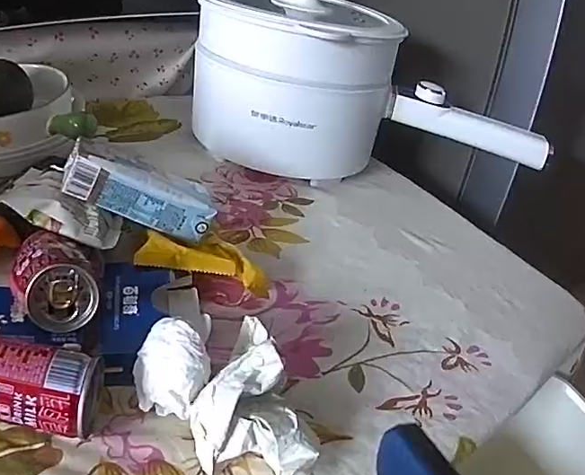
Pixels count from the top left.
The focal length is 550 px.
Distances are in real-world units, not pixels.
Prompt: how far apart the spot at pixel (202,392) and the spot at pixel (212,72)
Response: Roughly 0.364 meters.

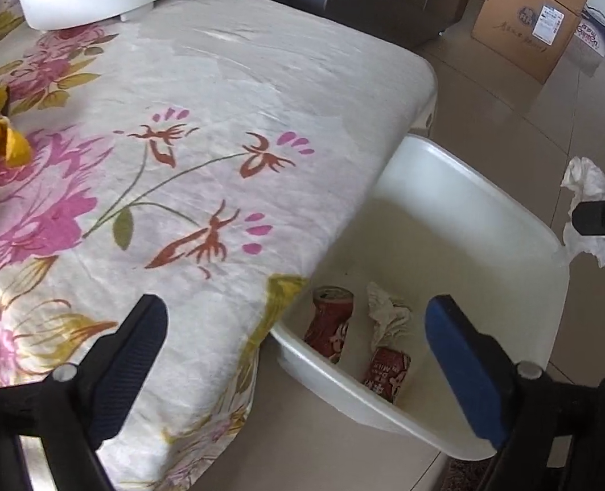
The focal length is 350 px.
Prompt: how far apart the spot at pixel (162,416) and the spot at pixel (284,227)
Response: Roughly 0.112 meters.

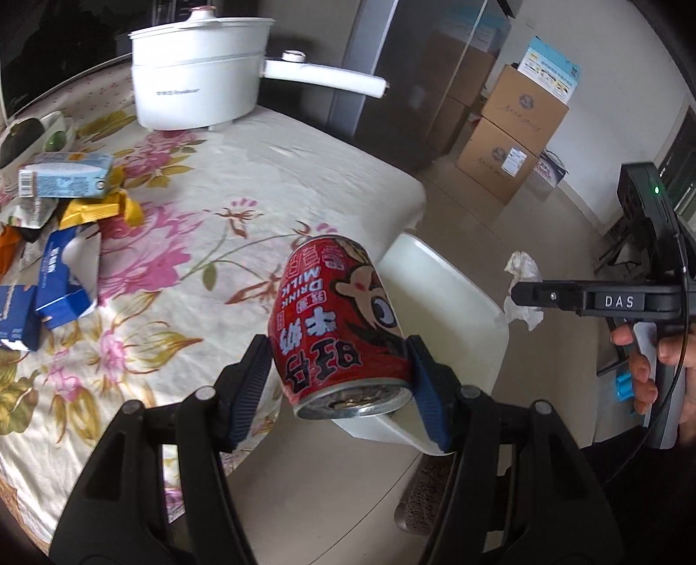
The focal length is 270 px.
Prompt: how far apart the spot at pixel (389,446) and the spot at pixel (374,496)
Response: Roughly 0.108 meters.

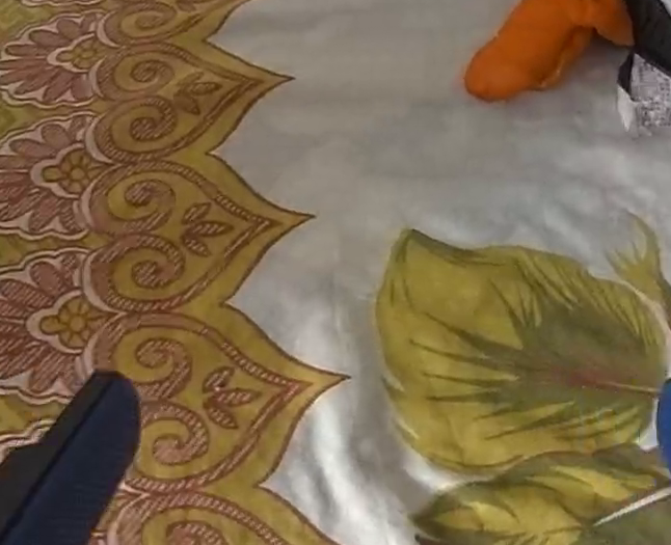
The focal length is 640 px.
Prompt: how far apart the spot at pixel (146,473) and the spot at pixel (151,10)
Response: Roughly 0.191 meters.

